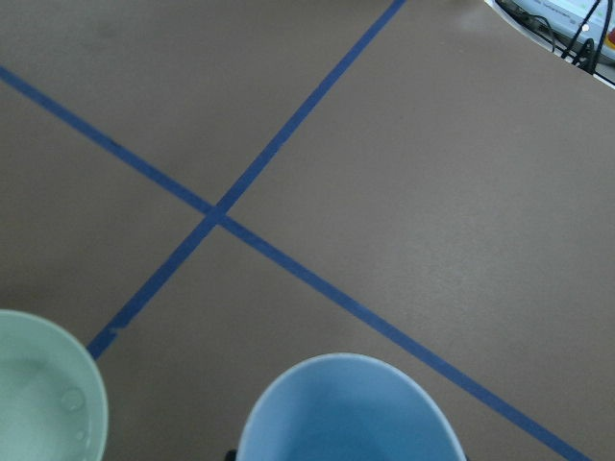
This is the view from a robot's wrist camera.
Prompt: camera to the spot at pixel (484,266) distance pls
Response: 359 mm

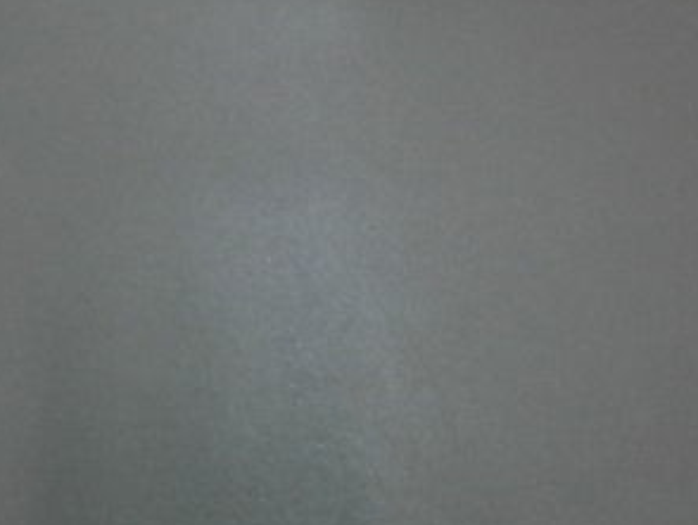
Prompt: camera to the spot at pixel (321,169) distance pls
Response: 362 mm

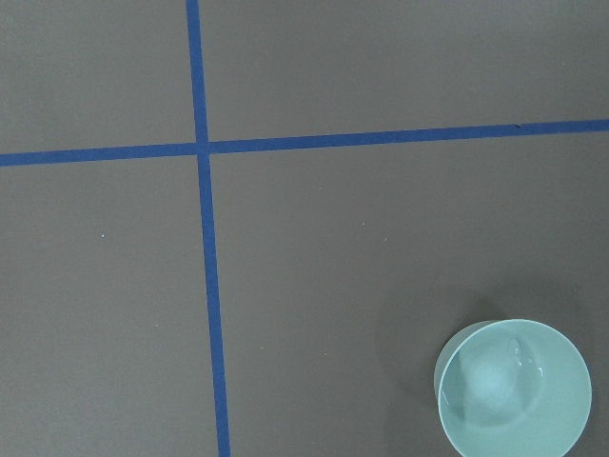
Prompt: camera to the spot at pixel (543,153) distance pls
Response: 384 mm

